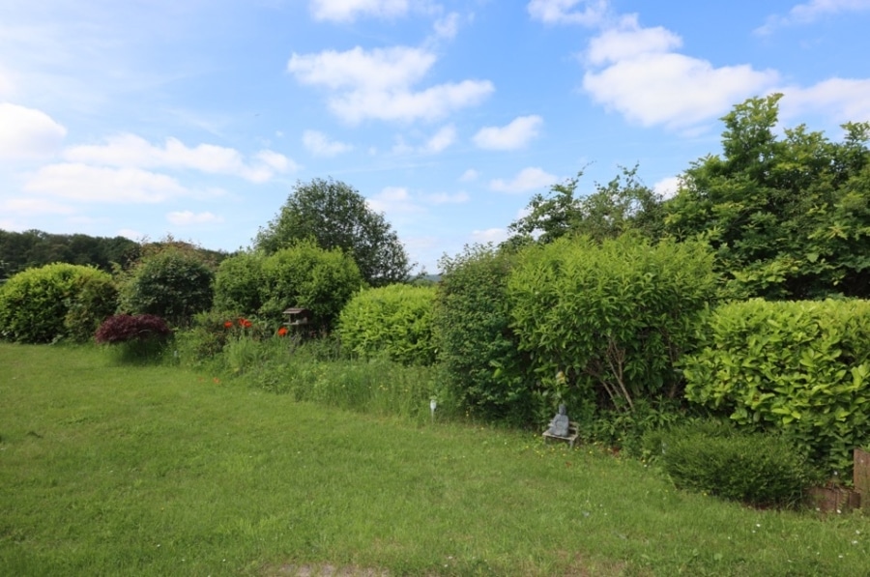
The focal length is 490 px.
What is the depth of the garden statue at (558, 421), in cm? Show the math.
Edge pixels: (564, 403), (548, 435)
Real size ≈ 36.9 cm
Size in pixels = √((564 − 548)² + (435 − 403)²) = 36 px
Distance = focal length × real size / size in pixels = 490 × 36.9 / 36 = 502.2 cm
